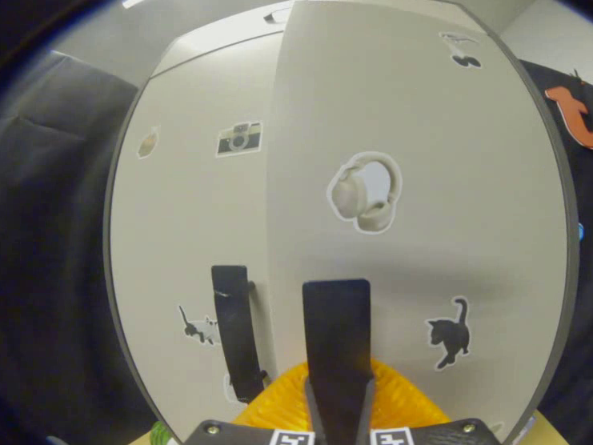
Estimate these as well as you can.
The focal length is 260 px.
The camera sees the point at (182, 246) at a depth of 23.1 centimeters.
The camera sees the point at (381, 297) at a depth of 15.7 centimeters.
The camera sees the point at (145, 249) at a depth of 24.1 centimeters.
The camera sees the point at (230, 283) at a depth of 16.2 centimeters.
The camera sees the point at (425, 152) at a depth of 15.7 centimeters.
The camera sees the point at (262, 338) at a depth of 19.3 centimeters.
